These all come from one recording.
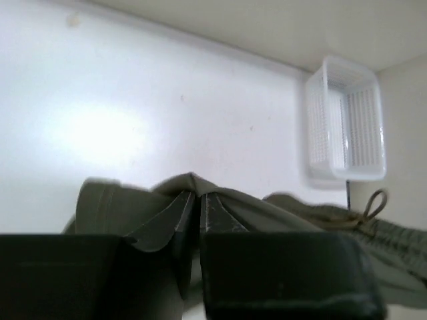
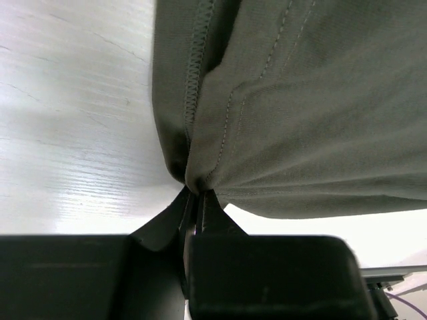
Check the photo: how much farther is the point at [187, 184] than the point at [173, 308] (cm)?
6.6

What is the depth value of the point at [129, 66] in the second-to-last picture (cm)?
55.6

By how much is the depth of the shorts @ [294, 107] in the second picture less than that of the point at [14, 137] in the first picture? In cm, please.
33.0

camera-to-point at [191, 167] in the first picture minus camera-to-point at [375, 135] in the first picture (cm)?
-22.6

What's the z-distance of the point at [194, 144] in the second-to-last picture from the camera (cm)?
60.9

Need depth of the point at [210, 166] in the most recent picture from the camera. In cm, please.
13.8

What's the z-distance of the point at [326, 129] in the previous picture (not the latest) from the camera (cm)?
73.5

